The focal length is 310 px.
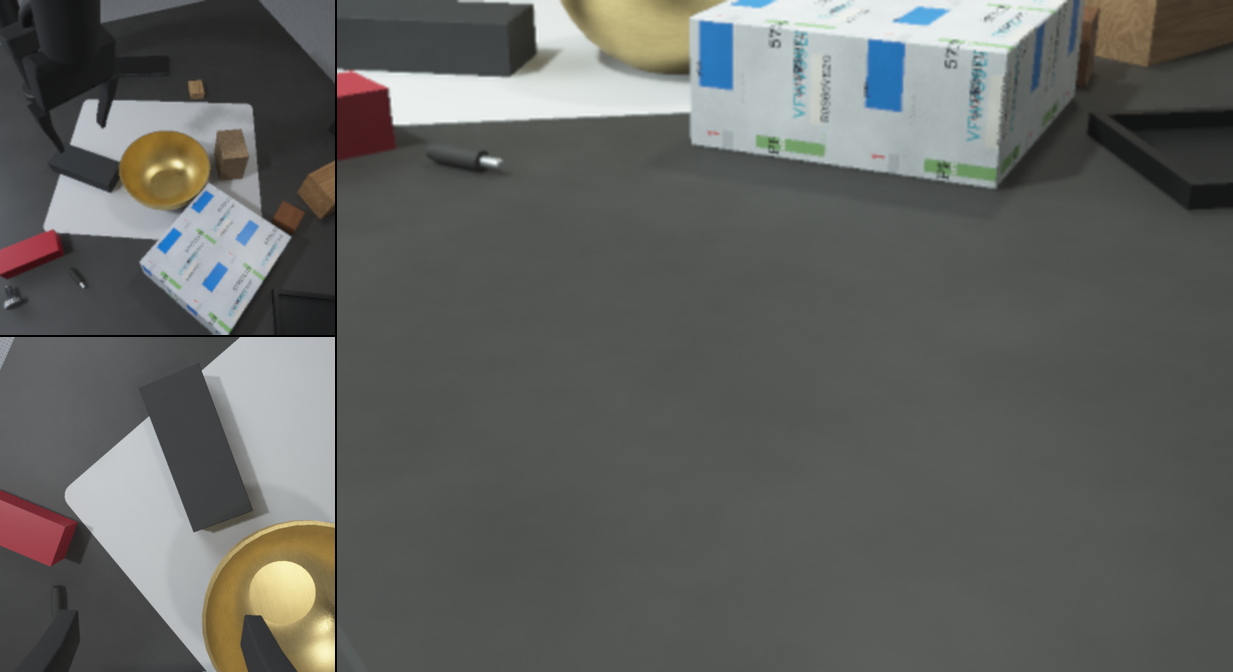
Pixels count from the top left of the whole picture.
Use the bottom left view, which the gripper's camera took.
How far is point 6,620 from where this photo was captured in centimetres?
33.0

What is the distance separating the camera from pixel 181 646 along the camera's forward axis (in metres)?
0.315

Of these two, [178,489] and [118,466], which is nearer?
[178,489]

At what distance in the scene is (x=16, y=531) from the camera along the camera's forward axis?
28.9cm

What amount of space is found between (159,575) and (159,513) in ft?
0.210

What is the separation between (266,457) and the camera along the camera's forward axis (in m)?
0.292

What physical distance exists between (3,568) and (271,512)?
0.925ft

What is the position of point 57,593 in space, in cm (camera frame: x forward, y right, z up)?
(31.2, -11.2, -9.1)

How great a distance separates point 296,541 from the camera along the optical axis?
0.280 meters

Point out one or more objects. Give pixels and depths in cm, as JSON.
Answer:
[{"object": "box", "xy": [195, 448], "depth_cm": 26.6}, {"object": "block", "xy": [16, 524], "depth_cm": 28.8}, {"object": "bowl", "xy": [306, 599], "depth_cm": 29.5}]

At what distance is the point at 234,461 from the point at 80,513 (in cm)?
16.1

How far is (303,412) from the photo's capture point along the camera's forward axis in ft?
0.936

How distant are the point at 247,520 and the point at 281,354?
159mm

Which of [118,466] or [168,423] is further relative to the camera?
[118,466]

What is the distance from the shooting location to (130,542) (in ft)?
1.019

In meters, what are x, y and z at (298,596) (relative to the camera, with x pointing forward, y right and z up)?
(0.295, 0.128, -0.090)

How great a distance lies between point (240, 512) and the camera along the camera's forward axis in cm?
26.7
